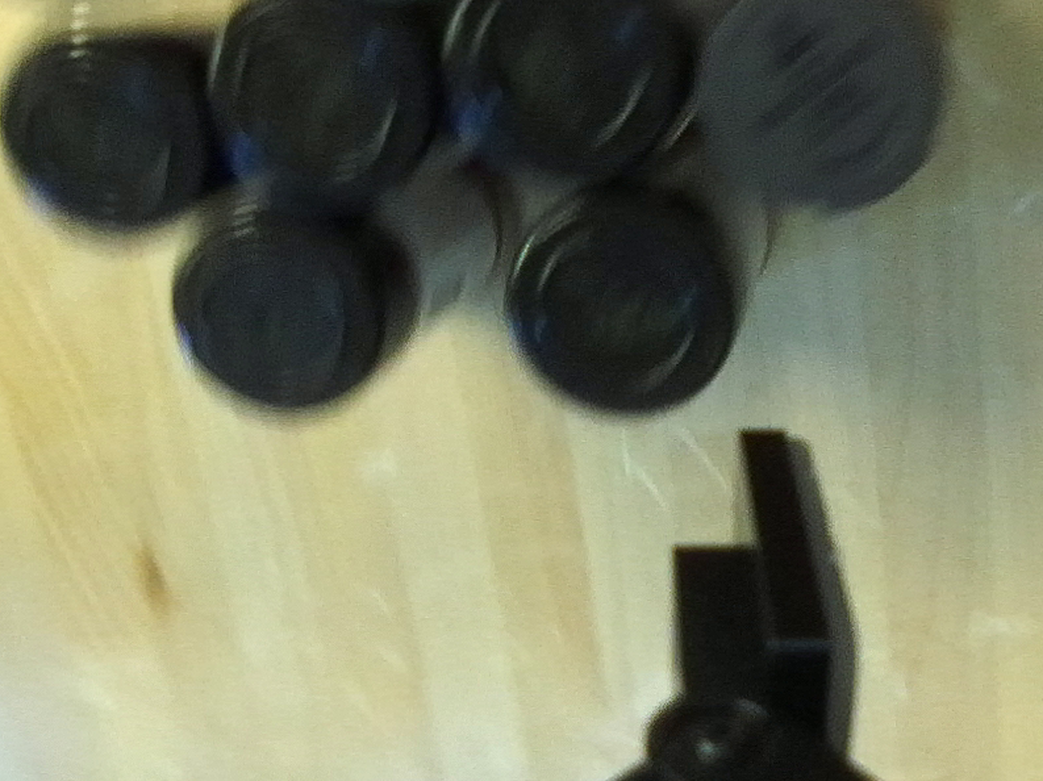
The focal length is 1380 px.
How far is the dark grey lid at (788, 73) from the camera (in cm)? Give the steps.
True span ≈ 4.1 cm
Opposite edges: (701, 60), (941, 97)
Span in pixels = √((941 − 701)² + (97 − 60)²) = 243 px
Distance = focal length × true span / span in pixels = 1380 × 4.1 / 243 = 23.3 cm
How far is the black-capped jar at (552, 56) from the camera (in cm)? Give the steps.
True span ≈ 4.5 cm
Opposite edges: (444, 40), (691, 78)
Span in pixels = √((691 − 444)² + (78 − 40)²) = 250 px
Distance = focal length × true span / span in pixels = 1380 × 4.5 / 250 = 24.8 cm
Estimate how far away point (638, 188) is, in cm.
25.6
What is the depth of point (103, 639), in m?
0.435
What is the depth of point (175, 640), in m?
0.430
